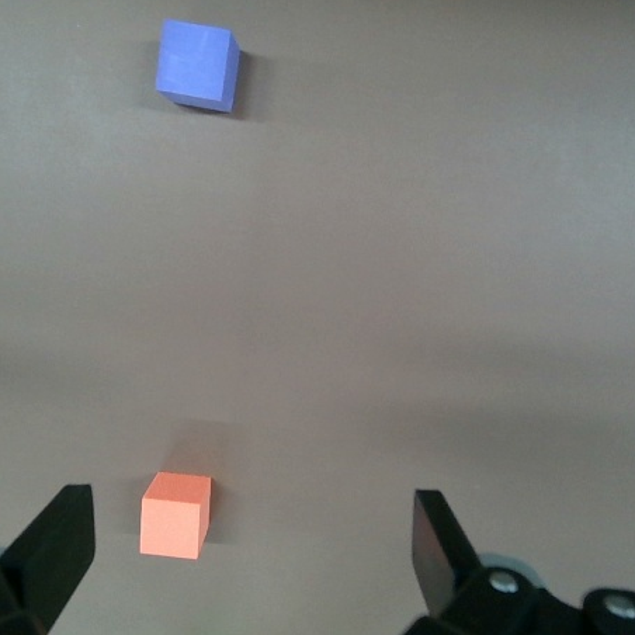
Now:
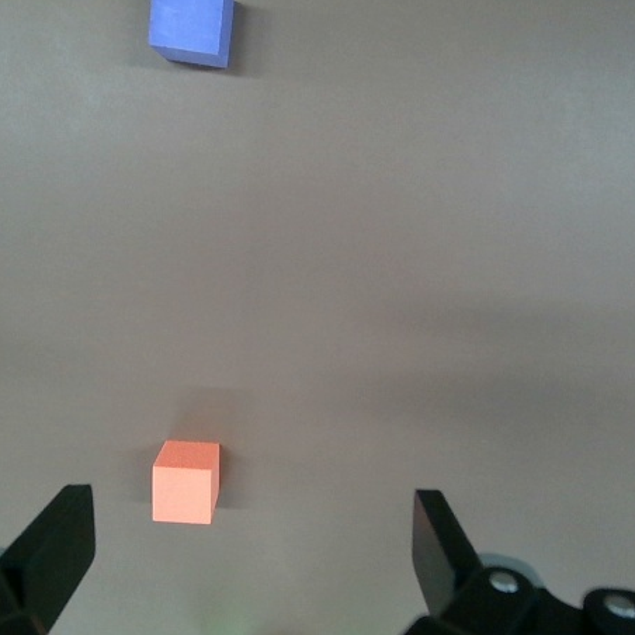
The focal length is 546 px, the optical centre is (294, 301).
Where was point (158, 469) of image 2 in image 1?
[147, 501]
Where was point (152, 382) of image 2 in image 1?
[147, 413]
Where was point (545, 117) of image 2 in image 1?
[540, 167]
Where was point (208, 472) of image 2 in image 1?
[198, 506]
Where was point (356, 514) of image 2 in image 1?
[345, 556]
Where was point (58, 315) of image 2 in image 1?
[58, 343]
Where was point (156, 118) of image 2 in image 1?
[162, 158]
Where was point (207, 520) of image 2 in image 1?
[194, 555]
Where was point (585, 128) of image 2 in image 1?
[579, 179]
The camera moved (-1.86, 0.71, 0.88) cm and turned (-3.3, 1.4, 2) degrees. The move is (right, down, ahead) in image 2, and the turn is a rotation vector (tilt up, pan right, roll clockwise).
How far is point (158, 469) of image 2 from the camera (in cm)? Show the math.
Same point in image 1: (147, 501)
Lens distortion: small
Without the rotation = (147, 501) rotated by (3.3, -1.4, -2) degrees = (142, 472)
Shift in x = 142 - 158 = -16 px
Pixels from centre = 142 - 294 = -152 px
Depth = (focal length * move right - pixels from centre * move ahead) / shift = (546 * (-1.86) - (-152) * 0.88) / (-16) = (-1015.56 - (-133.76)) / (-16) = -881.8 / (-16) = 55.1 cm
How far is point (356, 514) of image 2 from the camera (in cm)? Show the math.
Same point in image 1: (345, 556)
Lens distortion: small
Without the rotation = (345, 556) rotated by (3.3, -1.4, -2) degrees = (339, 517)
Shift in x = 339 - 356 = -17 px
Pixels from centre = 339 - 294 = 45 px
Depth = (focal length * move right - pixels from centre * move ahead) / shift = (546 * (-1.86) - 45 * 0.88) / (-17) = (-1015.56 - 39.6) / (-17) = -1055.16 / (-17) = 62.1 cm
